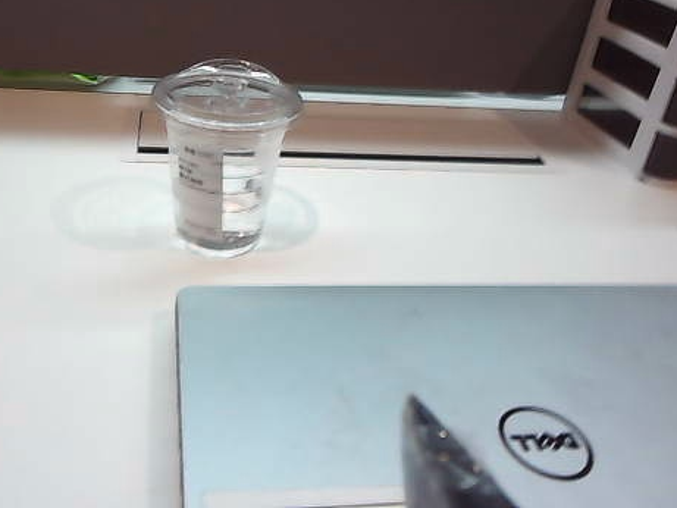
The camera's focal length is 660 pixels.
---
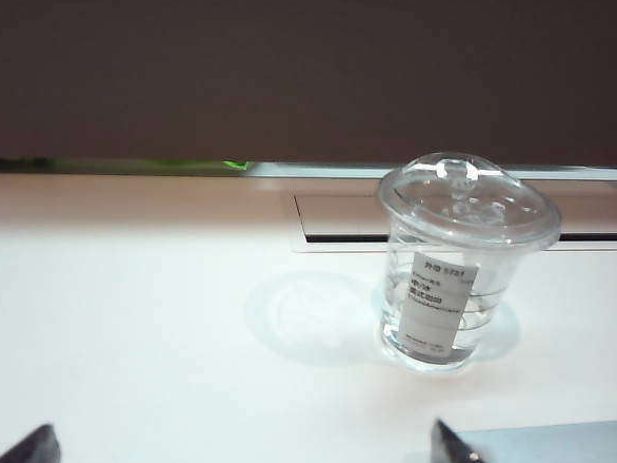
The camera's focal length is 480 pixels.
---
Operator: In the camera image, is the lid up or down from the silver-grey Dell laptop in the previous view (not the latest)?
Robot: up
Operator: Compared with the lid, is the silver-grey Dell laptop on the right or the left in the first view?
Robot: right
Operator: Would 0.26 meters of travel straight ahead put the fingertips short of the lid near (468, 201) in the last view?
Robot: Nope
